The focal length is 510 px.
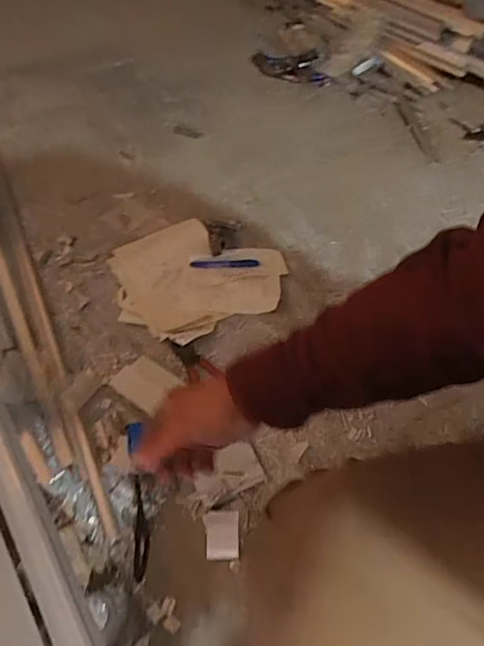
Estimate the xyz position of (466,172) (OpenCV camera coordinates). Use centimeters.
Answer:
(51.3, -34.3, 115.1)

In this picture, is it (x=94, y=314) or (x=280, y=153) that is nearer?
(x=94, y=314)

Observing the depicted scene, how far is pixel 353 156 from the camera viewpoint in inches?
48.41

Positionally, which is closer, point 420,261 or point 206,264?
point 420,261

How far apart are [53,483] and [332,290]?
0.58 metres

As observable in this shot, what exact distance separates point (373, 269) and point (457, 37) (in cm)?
89.0

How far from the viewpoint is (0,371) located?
0.83 m

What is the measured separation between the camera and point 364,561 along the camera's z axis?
23.2cm

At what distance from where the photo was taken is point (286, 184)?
1.18 meters

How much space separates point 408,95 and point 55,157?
956 mm

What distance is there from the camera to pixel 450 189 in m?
1.12

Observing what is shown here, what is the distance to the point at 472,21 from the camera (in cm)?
142.9

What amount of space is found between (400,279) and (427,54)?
135.1cm

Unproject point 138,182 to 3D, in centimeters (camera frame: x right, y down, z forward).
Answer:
(-25.6, -34.6, 125.0)

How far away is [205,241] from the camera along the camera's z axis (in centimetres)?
102.4

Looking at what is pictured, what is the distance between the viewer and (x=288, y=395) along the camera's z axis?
17.30 inches

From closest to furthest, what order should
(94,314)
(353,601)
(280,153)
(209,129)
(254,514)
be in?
(353,601) < (254,514) < (94,314) < (280,153) < (209,129)

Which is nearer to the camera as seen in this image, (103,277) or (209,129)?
(103,277)

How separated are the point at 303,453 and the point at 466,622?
51.9 centimetres

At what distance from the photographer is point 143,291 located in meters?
0.96

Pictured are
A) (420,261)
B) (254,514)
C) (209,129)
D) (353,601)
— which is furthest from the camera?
(209,129)

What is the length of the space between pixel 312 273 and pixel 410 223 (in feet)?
0.84

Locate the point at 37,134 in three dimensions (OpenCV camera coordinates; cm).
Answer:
(-57.6, -53.4, 143.1)
